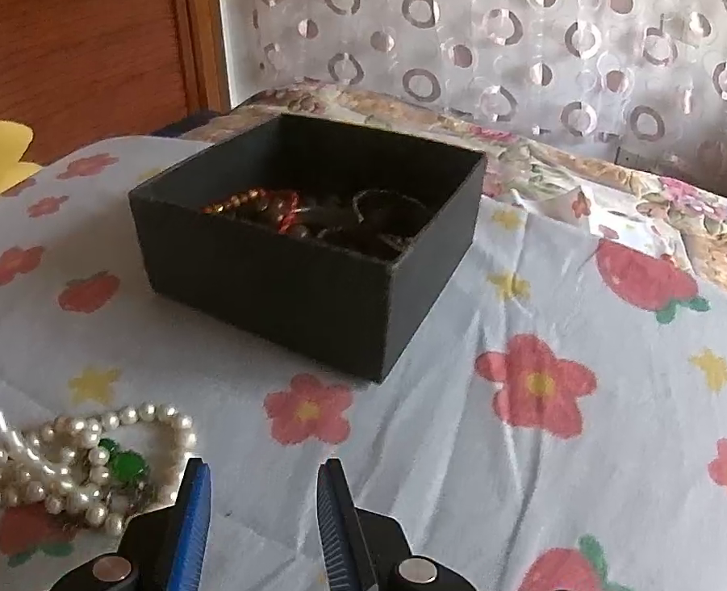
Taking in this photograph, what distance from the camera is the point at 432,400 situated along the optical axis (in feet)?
0.62

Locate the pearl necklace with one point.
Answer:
(81, 463)

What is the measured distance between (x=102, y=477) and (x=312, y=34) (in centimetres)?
212.7

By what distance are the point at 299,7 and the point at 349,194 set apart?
6.451 feet

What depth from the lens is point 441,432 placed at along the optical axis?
0.583 ft

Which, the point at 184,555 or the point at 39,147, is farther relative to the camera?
the point at 39,147

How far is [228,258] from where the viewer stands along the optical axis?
0.19m

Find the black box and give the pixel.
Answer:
(307, 236)

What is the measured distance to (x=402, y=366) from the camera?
0.667 ft

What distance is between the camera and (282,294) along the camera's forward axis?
0.19 meters

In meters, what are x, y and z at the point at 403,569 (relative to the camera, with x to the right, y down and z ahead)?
(0.008, 0.045, 0.074)

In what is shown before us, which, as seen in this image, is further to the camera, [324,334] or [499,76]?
[499,76]

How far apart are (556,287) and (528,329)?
0.143ft

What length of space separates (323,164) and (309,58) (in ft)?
6.41

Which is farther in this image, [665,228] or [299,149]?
[665,228]

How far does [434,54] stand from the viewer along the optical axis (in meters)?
1.81

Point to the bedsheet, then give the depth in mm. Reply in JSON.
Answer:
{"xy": [549, 454], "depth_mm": 171}

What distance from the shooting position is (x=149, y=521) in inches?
3.22

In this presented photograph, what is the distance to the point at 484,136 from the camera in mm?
1223

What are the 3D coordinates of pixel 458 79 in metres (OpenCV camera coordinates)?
(0.409, -0.861, 1.843)
